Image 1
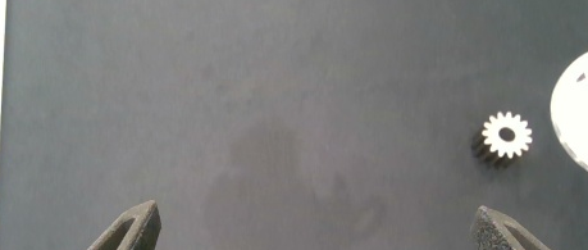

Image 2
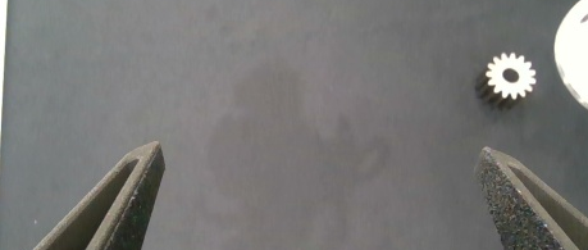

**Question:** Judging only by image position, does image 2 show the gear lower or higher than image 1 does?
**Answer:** higher

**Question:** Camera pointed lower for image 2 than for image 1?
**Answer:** yes

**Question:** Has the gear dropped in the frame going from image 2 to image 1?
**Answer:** yes

